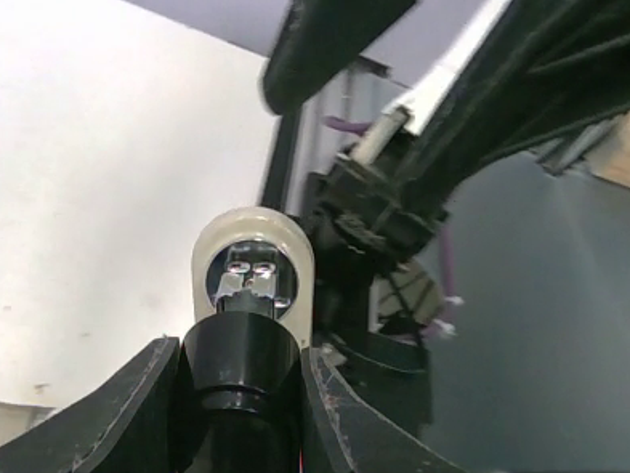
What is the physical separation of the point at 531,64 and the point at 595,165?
0.69 metres

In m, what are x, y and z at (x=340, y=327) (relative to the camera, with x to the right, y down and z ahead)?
(0.019, 0.069, 0.472)

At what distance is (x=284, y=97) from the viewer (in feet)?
0.55

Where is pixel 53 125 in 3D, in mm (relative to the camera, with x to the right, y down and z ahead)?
(-211, -90, 500)

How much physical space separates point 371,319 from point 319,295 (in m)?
0.05

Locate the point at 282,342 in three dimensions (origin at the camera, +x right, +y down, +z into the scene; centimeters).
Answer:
(-0.7, 2.2, 13.0)

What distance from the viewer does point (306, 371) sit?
0.400ft

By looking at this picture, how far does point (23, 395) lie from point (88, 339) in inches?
2.21

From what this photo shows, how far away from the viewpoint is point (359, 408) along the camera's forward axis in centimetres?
10.1

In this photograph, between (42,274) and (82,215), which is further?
(82,215)

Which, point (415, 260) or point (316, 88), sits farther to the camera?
point (415, 260)

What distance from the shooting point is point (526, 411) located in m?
0.52

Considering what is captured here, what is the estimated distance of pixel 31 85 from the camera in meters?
0.52

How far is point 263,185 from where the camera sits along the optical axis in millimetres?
553

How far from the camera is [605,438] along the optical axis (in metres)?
0.53

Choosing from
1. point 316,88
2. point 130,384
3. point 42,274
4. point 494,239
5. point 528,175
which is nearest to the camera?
point 130,384

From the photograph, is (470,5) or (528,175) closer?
(470,5)

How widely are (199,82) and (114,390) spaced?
1.739 feet

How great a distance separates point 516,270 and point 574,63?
19.57 inches

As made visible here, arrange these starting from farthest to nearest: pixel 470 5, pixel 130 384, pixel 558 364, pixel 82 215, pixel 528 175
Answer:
pixel 528 175 > pixel 470 5 > pixel 558 364 > pixel 82 215 > pixel 130 384

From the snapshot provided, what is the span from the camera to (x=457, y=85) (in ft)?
0.46

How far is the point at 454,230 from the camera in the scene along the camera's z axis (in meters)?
0.62

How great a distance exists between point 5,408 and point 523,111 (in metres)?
0.33
